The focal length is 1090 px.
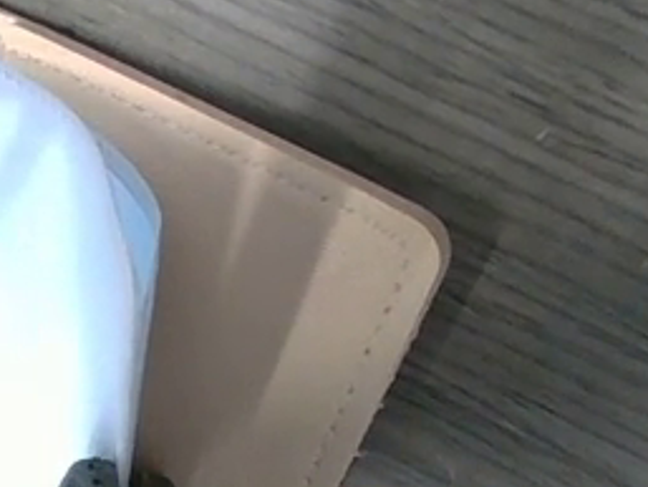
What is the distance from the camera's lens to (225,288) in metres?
0.137

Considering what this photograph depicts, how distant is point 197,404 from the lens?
0.475 ft

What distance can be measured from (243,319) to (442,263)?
0.088 feet

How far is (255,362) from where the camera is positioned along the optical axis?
0.459 ft

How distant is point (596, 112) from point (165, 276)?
5.4cm

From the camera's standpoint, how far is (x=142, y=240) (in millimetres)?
135

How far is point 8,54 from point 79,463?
2.08 inches

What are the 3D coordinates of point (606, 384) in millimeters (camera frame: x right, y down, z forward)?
(31, 16, 128)

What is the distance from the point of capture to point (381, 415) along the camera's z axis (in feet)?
0.452

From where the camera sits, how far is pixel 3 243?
139 mm

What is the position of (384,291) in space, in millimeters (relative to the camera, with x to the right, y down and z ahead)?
(7, 6, 130)

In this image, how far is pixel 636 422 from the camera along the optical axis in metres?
0.129

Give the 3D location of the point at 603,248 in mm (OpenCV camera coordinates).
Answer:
(29, 1, 123)

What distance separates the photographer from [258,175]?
5.07 inches

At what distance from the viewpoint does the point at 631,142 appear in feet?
0.388

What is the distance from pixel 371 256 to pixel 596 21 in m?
0.034

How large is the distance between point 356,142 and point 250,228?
0.055 ft

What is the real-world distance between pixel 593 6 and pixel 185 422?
72mm
